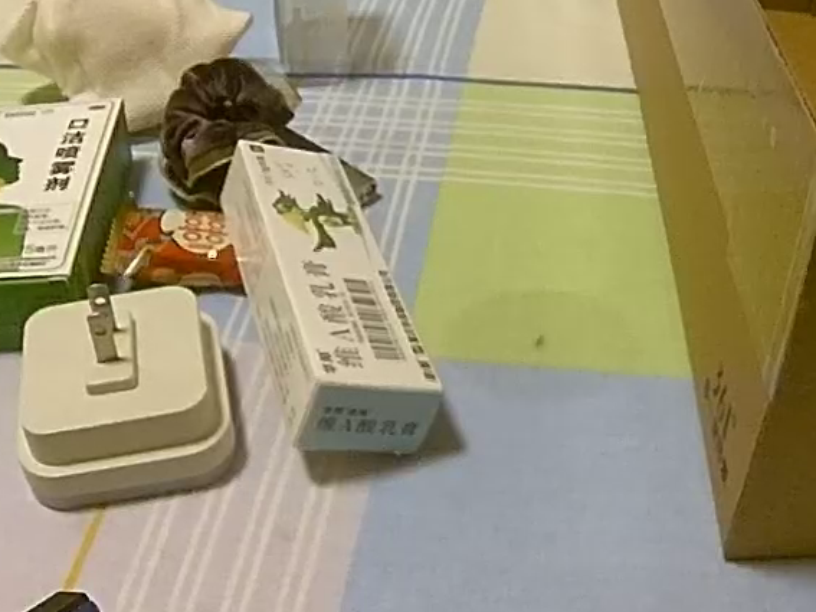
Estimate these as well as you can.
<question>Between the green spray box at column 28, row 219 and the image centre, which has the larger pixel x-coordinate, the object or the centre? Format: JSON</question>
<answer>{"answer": "the centre"}</answer>
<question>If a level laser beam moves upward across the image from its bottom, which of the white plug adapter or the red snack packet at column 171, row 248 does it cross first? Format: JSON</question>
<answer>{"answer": "the white plug adapter"}</answer>
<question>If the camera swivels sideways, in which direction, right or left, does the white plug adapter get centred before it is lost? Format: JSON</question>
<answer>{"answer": "left"}</answer>
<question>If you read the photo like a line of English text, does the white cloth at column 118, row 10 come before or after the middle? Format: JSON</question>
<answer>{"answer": "before"}</answer>
